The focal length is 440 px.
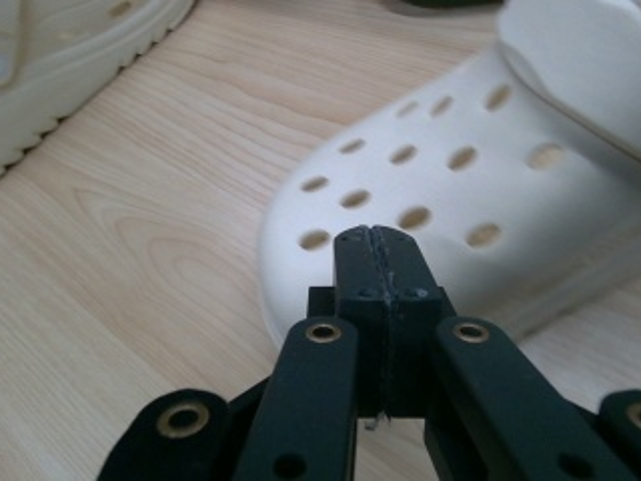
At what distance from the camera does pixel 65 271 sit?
9.65 inches

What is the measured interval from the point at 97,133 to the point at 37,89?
4.5 cm

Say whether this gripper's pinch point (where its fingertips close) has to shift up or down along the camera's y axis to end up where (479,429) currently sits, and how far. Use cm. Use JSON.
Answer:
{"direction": "down", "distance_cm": 1.8}

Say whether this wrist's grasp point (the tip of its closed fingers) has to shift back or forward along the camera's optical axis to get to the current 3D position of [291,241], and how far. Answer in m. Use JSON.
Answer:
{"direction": "forward", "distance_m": 0.030}

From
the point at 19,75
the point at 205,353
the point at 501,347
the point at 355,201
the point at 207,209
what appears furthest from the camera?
the point at 19,75

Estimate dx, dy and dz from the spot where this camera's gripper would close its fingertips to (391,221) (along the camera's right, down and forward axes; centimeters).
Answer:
(1.0, -1.2, 2.5)

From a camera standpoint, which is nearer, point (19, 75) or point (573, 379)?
point (573, 379)

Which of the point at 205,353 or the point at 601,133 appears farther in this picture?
the point at 205,353

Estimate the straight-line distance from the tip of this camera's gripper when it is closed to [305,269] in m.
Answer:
0.03

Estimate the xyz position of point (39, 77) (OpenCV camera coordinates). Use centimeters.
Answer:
(-18.3, -10.6, 28.8)

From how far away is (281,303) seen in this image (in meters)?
0.14

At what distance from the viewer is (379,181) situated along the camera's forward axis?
14.5 cm

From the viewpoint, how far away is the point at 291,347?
69 mm

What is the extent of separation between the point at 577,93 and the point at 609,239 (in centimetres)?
5.0

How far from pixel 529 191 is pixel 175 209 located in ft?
0.62

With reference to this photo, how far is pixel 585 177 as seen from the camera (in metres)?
0.12

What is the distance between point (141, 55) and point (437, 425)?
1.126 feet

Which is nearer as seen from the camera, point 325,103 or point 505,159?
point 505,159

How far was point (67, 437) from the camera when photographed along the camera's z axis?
197 mm

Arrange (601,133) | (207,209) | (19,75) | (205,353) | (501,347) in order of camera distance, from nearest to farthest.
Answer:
(501,347) → (601,133) → (205,353) → (207,209) → (19,75)

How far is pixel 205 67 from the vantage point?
304 millimetres

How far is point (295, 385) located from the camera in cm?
6.1

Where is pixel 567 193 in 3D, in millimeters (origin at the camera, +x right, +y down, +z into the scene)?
(72, -14, 124)

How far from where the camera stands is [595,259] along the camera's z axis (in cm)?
14.4

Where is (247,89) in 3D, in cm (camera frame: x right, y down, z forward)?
(-4.7, -9.8, 28.3)

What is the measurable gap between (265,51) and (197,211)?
0.425ft

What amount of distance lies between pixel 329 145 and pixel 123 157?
172mm
